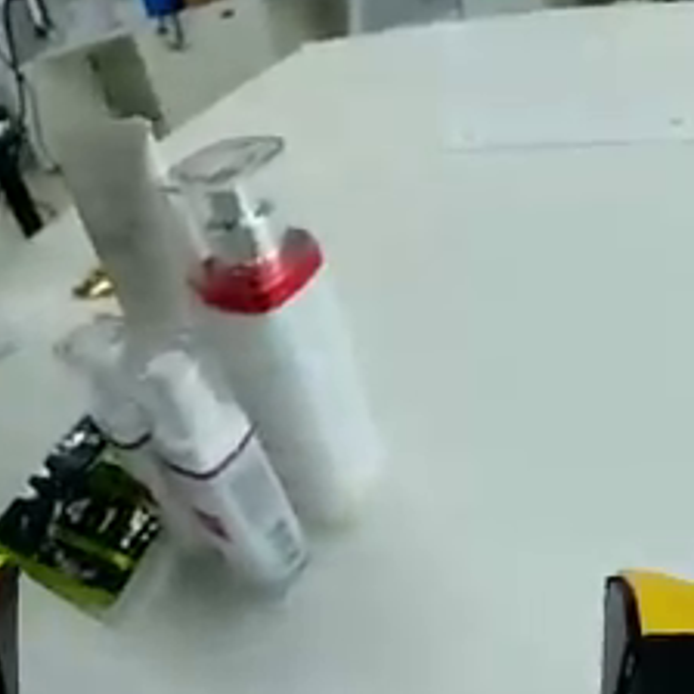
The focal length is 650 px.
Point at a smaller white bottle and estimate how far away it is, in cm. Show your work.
Position in the image: (221, 475)
Edges: (179, 491), (262, 449)
Size in the image = sqrt((262 - 179)^2 + (491 - 449)^2) = 93 px
True size ≈ 3.3 cm
Distance from the camera = focal length * true size / size in the image = 650 * 3.3 / 93 = 23.1 cm
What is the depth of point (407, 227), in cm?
49.0
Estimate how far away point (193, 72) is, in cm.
308.6
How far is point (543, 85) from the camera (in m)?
0.68
